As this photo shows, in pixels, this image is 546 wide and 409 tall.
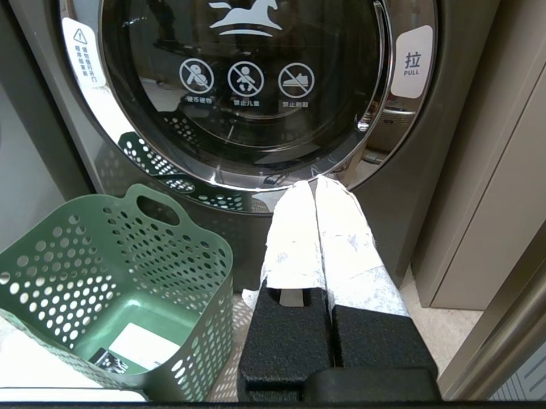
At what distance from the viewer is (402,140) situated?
59.1 cm

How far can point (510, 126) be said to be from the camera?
1.784 ft

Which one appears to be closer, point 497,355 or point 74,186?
point 497,355

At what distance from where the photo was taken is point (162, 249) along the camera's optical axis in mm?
775

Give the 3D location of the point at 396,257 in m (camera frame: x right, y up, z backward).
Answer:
(0.271, -0.117, -0.807)

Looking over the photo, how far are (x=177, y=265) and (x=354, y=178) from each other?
412 millimetres

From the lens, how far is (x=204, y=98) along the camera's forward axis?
578 millimetres

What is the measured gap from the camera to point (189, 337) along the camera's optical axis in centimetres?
55.0

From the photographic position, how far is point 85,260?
0.80 m

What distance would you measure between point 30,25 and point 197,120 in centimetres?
26.7

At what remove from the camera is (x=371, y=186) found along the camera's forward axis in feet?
2.17

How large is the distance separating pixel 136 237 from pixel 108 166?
167mm

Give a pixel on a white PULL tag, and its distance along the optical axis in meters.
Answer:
(413, 61), 0.503 meters

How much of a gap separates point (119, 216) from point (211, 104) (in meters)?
0.34

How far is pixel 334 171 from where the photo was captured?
0.63 metres

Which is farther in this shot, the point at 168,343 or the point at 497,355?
the point at 168,343

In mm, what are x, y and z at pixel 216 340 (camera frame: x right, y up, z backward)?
(-104, -246, -668)

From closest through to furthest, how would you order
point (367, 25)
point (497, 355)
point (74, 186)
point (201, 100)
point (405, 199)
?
point (497, 355) < point (367, 25) < point (201, 100) < point (405, 199) < point (74, 186)
